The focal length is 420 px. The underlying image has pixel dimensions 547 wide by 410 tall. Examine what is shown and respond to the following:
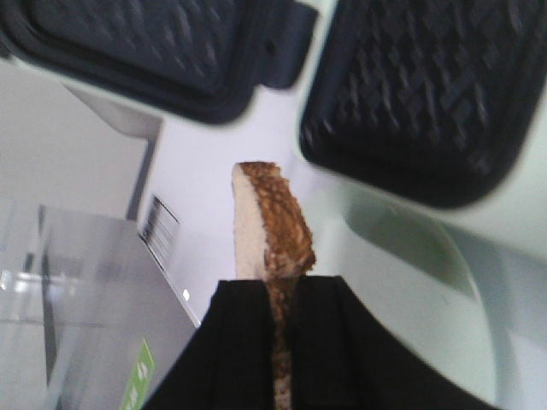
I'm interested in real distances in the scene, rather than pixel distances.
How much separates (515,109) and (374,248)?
0.129 m

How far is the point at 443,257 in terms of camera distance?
8.61 inches

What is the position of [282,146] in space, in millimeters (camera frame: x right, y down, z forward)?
(10, -44, 379)

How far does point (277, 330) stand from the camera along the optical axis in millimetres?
104

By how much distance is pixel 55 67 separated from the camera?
0.215 meters

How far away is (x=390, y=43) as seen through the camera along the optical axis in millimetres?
210

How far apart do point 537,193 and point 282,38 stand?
171mm

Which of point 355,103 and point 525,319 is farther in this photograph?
point 355,103

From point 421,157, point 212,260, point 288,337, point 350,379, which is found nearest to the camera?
point 350,379

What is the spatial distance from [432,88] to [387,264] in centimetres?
10.9

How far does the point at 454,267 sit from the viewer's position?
0.210 m

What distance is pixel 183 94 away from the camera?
245mm

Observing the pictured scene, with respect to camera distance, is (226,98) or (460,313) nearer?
(460,313)

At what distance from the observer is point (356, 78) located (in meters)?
0.226

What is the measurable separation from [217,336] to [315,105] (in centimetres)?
18.6

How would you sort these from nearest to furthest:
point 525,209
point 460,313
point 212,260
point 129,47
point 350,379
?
point 350,379 → point 525,209 → point 460,313 → point 129,47 → point 212,260

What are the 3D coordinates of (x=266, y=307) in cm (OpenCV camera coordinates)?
(-0.1, 2.6, 9.7)

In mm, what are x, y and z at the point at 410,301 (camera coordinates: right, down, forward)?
(76, 58, 231)

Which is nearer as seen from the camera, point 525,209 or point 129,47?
point 525,209

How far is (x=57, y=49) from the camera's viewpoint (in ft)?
0.701

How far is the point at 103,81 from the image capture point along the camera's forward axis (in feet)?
0.736

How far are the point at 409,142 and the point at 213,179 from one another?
0.330 m
